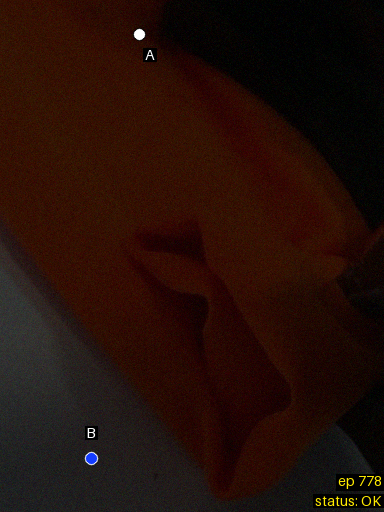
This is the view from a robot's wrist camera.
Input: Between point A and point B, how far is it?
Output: 0.123 meters
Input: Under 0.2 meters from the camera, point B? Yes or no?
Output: yes
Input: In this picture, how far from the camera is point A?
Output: 0.180 meters
